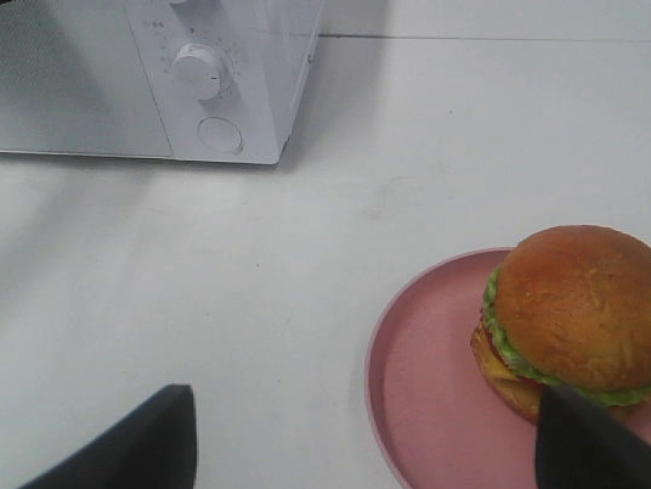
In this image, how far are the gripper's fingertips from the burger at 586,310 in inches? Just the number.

8.7

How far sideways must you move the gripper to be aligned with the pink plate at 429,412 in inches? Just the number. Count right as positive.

1.7

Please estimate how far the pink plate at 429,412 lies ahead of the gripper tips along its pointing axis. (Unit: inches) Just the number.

8.7

